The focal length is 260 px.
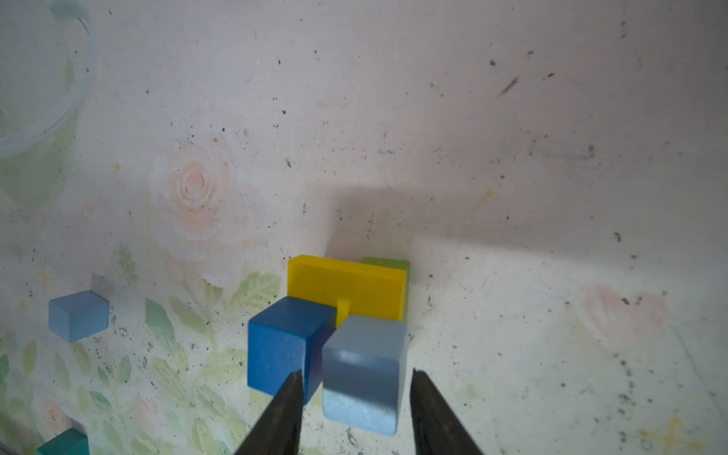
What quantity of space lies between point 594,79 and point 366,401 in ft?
0.553

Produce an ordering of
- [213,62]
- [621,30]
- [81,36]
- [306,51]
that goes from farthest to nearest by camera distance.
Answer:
[81,36] → [213,62] → [306,51] → [621,30]

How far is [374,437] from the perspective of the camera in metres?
0.184

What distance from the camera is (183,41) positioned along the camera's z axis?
18.6 cm

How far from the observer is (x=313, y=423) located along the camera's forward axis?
7.83 inches

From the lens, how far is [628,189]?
12.2cm

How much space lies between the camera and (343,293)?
125mm

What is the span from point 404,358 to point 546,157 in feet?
0.385

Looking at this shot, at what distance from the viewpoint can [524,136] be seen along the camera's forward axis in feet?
0.432

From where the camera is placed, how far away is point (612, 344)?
0.133 m

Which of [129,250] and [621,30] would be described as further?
[129,250]

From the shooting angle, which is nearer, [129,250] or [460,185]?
[460,185]

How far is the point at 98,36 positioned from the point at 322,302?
28.0cm

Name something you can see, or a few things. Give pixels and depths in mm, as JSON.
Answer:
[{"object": "light blue cube", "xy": [364, 366], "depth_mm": 92}, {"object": "dark blue cube", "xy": [281, 342], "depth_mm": 104}]

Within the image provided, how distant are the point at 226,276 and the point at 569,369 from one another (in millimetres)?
234

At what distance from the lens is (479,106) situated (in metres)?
0.136

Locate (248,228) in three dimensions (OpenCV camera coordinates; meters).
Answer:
(-0.082, -0.009, 0.191)

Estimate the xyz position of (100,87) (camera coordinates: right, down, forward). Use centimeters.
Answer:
(-21.8, -12.3, 21.7)
